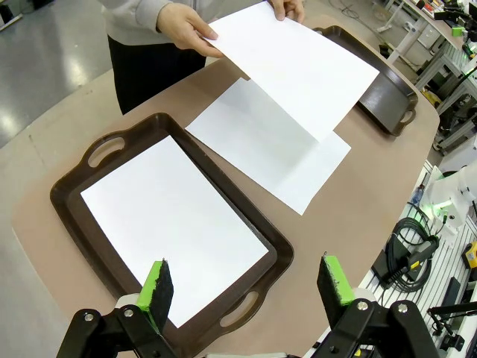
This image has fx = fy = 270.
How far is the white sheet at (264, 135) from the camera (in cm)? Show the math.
True span ≈ 30.0 cm
Edge pixels: (217, 100), (325, 180)
Apparent span = √((325 − 217)² + (180 − 100)²) = 134 px
Distance = focal length × true span ÷ apparent span = 270 × 30.0 ÷ 134 = 60.4 cm
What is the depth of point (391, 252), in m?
0.666
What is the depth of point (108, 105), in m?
1.524
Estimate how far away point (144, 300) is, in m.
0.101
